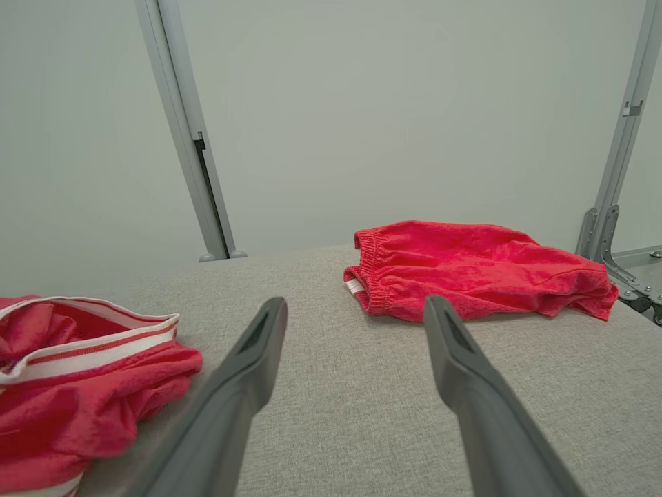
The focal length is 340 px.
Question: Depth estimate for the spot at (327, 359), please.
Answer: 26.6 cm

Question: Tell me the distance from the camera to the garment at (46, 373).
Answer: 18.1 cm

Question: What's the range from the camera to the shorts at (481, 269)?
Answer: 32.6 cm

